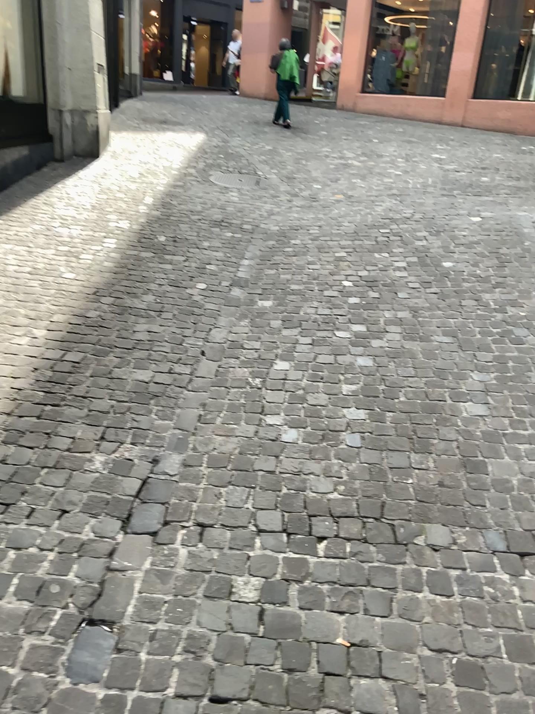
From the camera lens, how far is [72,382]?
2.90 metres

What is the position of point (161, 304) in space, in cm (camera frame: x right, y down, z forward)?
(-67, -29, 381)

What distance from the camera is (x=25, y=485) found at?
2.21 m

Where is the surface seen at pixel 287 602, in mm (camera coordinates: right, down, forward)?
(63, 771, 1805)

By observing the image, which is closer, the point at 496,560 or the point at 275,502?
the point at 496,560

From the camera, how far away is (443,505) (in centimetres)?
220

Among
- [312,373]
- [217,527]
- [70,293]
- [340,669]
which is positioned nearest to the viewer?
[340,669]

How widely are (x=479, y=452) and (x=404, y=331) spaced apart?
1160 millimetres

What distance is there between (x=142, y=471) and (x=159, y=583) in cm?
57

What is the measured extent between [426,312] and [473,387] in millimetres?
921

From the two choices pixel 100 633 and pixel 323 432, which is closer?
pixel 100 633

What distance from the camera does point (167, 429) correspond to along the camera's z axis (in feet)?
8.57

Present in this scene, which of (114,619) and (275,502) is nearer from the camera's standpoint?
(114,619)

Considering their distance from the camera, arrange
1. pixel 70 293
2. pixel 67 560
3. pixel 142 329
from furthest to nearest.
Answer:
pixel 70 293
pixel 142 329
pixel 67 560

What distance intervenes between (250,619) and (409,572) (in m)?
0.54

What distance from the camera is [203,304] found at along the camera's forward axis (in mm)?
3852

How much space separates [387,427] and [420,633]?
1058 mm

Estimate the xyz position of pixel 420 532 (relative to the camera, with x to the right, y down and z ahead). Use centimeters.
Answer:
(54, 64, 208)

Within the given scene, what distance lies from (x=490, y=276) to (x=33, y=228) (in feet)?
11.9

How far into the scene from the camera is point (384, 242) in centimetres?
498

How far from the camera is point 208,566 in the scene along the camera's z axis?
193cm

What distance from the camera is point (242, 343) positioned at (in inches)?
133

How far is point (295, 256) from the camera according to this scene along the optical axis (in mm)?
4699
